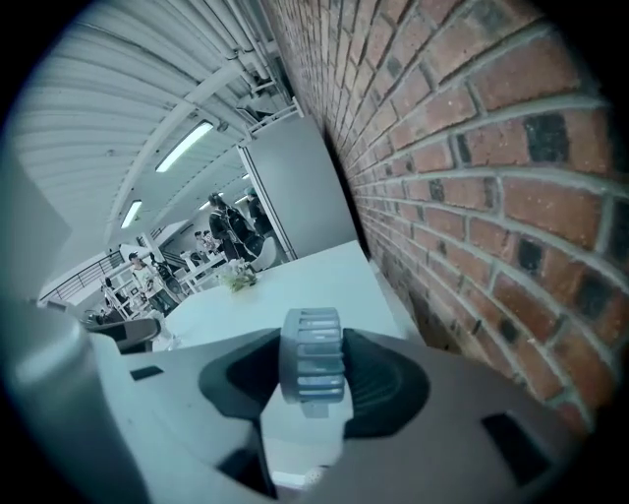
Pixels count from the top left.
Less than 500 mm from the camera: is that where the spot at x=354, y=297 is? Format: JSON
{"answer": true}
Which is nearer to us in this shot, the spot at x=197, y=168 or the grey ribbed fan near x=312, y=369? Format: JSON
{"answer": "grey ribbed fan near x=312, y=369"}
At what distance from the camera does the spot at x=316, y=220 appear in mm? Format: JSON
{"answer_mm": 1033}
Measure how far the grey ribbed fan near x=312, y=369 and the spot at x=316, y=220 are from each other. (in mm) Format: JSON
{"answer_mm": 1003}
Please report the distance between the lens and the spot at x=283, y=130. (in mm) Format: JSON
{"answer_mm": 805}
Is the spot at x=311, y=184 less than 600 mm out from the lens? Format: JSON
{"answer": false}
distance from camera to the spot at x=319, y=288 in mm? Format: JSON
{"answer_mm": 411}
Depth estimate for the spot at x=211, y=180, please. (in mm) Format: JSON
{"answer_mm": 3484}
